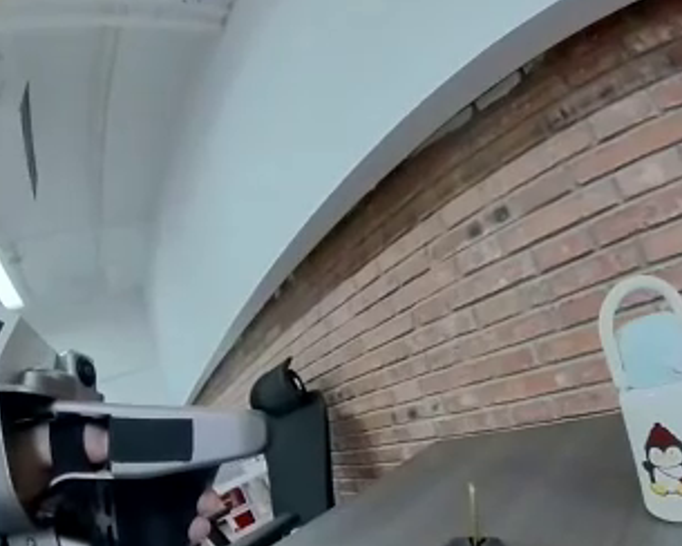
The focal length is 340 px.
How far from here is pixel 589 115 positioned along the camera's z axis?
478mm

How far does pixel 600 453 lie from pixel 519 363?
0.279 metres

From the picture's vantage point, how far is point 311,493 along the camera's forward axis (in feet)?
3.116

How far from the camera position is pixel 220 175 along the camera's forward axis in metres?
1.536

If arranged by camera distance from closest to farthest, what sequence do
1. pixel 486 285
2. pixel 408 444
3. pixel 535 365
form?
pixel 535 365, pixel 486 285, pixel 408 444

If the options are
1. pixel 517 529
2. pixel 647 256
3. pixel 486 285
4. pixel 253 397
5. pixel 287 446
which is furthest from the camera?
pixel 253 397

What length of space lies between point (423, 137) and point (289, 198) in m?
0.446

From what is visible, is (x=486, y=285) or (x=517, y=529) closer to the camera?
(x=517, y=529)

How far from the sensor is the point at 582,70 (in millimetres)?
485

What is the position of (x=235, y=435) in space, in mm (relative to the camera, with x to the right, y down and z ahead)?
(-56, 75, 163)

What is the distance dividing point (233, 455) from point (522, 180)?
2.079 ft

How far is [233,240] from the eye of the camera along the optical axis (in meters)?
1.436

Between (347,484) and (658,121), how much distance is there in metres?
1.450

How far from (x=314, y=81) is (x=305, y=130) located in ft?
0.426

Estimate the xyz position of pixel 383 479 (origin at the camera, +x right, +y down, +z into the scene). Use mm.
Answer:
(64, 438, 648)

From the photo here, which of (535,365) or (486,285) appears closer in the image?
(535,365)

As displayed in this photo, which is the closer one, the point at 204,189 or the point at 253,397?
the point at 253,397

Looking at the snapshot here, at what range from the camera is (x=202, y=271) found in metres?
1.865

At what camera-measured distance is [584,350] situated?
47.2cm

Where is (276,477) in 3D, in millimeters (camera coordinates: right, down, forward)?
(-280, 701, 1135)

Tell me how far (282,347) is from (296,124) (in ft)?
2.857

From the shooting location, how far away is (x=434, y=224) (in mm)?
768

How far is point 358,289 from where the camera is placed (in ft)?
3.329
